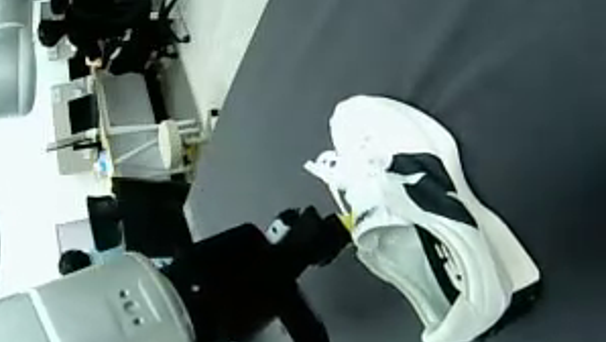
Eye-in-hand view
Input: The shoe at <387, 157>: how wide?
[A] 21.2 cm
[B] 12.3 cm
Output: B
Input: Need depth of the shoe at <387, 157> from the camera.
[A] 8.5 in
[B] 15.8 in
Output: B
